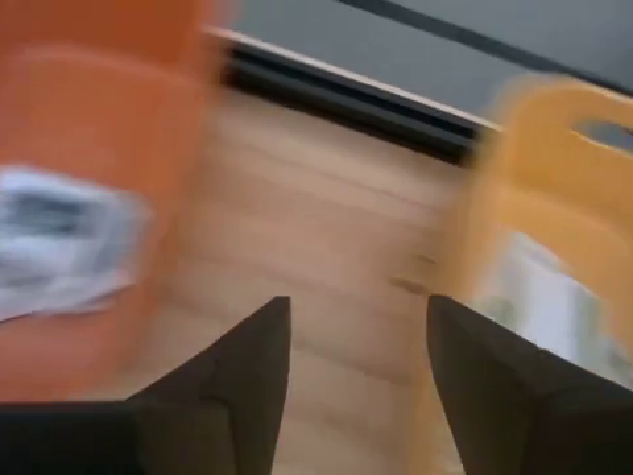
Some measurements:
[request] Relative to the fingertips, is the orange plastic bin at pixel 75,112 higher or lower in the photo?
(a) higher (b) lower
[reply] (a) higher
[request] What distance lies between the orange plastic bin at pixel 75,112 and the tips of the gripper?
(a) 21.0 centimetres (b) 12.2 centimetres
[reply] (a) 21.0 centimetres
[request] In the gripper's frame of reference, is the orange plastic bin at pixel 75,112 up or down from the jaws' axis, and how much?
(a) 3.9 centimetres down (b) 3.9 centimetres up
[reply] (b) 3.9 centimetres up
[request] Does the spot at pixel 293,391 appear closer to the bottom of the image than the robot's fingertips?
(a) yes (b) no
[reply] (a) yes
